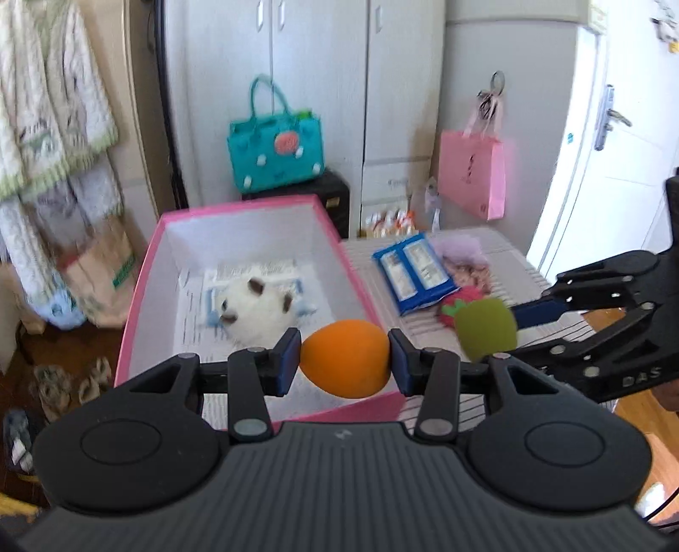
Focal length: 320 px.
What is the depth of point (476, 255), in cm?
41.8
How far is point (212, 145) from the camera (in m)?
0.987
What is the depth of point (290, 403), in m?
0.283
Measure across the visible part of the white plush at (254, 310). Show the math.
True span ≈ 7.0 cm
Edges: (229, 336), (278, 288)
Span in pixels = √((278 − 229)² + (336 − 288)²) = 69 px
